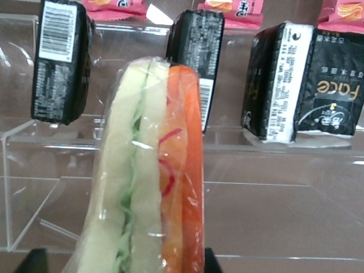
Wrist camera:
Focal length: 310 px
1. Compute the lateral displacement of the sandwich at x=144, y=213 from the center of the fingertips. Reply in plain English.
The TCP must translate sideways to align with the sandwich at x=144, y=213, by 1.0 centimetres right.
